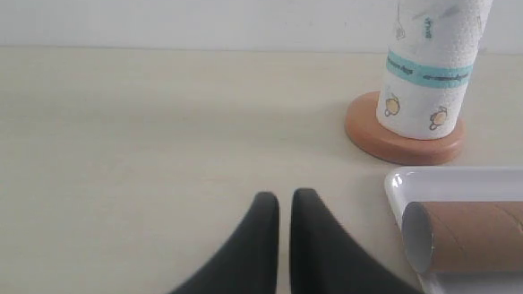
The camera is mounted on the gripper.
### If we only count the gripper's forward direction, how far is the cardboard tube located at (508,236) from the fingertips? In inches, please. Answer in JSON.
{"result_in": 6.1}

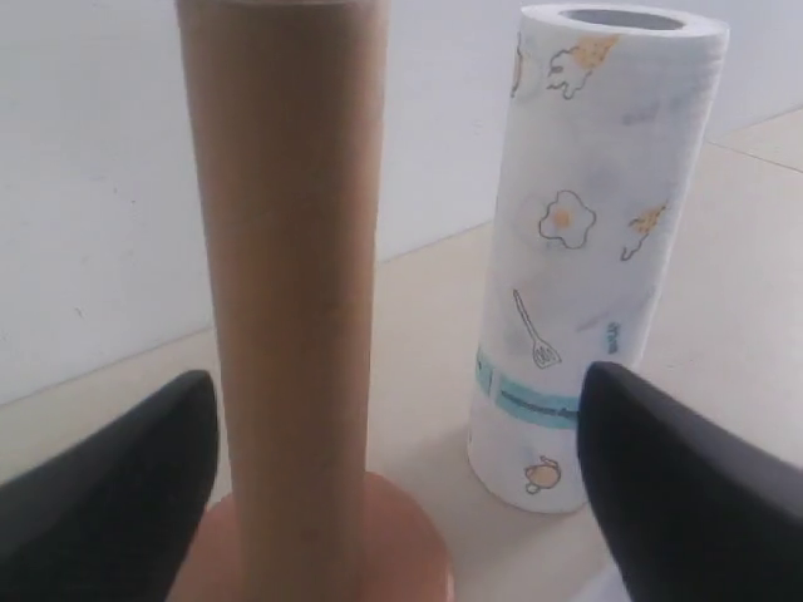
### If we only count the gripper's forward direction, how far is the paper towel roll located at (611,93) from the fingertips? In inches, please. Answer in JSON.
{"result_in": 5.2}

